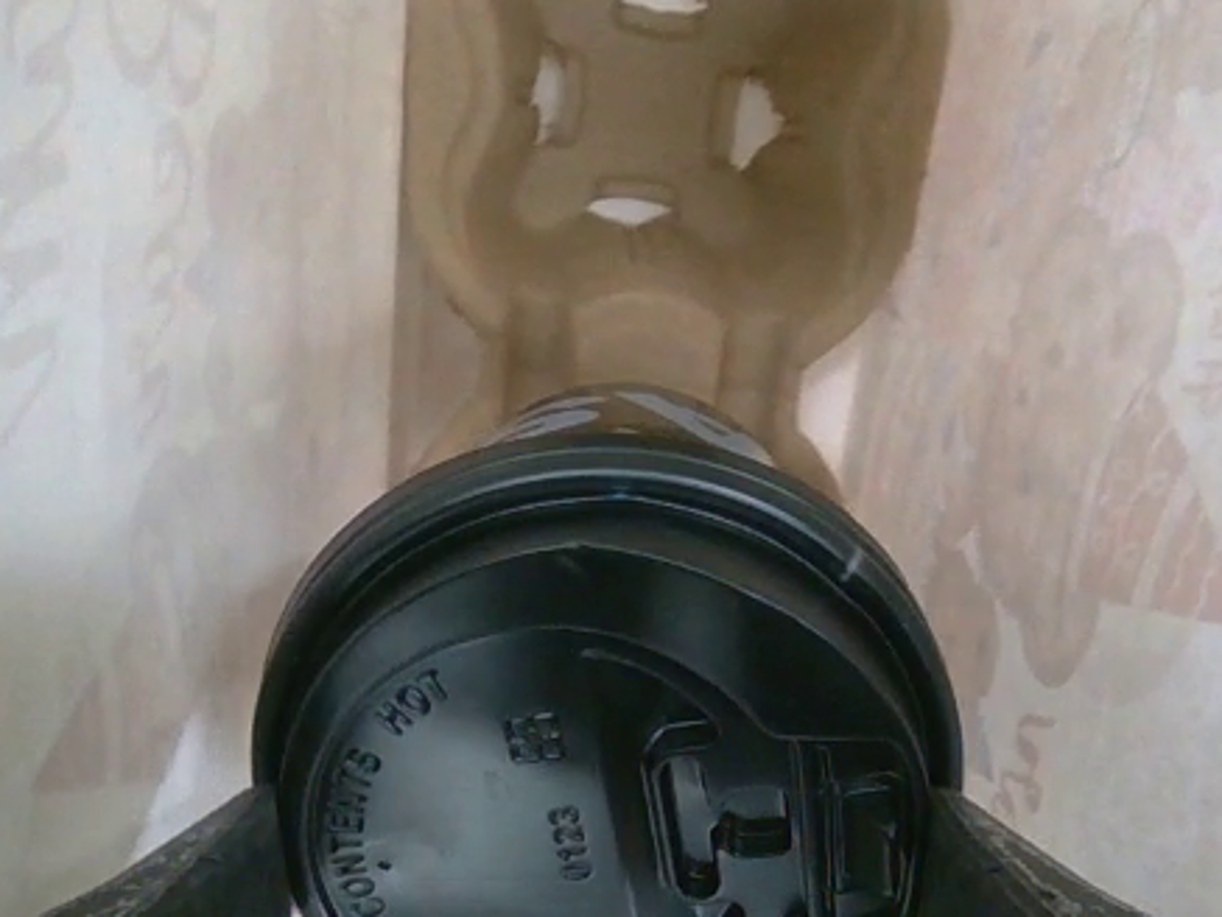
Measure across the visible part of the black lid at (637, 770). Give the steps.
Real size ≈ 7.7 cm
Endpoints: (272, 654), (916, 860)
Size in the image = √((916 - 272)² + (860 - 654)²) = 676 px
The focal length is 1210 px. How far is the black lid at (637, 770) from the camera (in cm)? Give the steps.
Depth = focal length × real size / size in the image = 1210 × 7.7 / 676 = 13.8 cm
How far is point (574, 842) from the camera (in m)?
0.142
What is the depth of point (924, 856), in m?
0.137
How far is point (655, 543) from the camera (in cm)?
12.8
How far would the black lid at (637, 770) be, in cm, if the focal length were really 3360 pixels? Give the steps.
Depth = focal length × real size / size in the image = 3360 × 7.7 / 676 = 38.3 cm
